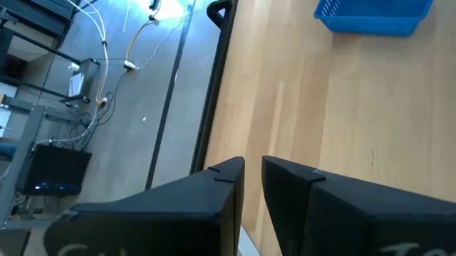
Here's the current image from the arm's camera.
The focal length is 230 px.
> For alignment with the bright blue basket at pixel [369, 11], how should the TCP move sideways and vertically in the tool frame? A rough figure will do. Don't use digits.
twenty-three centimetres to the right and twelve centimetres up
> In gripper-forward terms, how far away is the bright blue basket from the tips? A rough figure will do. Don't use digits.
thirty-six centimetres
